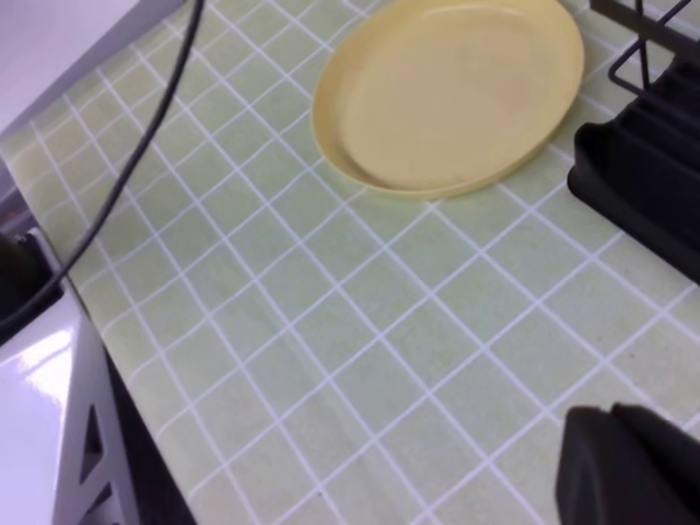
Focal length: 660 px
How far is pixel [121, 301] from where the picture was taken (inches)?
Somewhere near 18.0 inches.

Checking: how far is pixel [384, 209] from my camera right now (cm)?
Pixel [384, 209] sits about 41.7 centimeters away.

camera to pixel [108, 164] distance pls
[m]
Estimated at 0.521 meters.

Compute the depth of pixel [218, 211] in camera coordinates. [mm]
Its depth is about 463 millimeters.

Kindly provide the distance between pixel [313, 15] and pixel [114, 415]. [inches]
Around 13.1 inches, point to point.

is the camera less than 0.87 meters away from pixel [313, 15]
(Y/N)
Y

